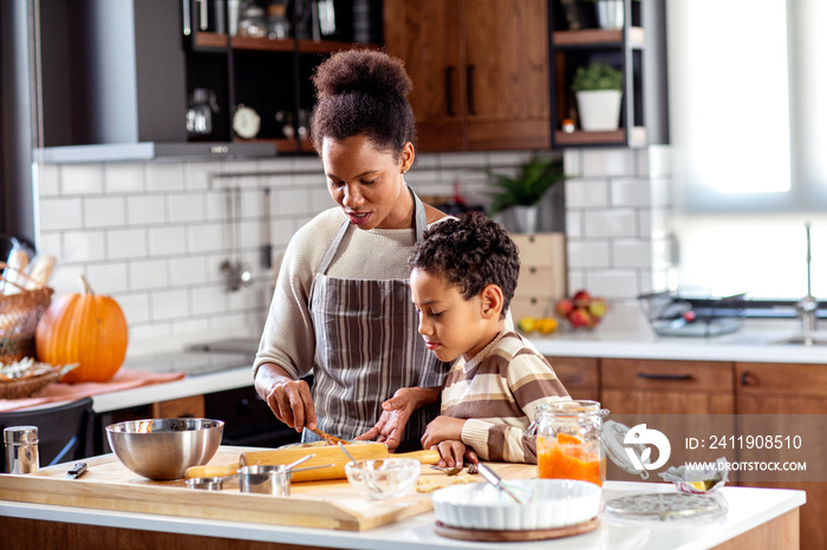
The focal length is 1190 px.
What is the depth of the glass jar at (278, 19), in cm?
482.0
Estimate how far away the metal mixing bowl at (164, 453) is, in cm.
213.3
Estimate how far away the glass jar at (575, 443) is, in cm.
199.6
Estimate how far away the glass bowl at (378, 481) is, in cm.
193.8
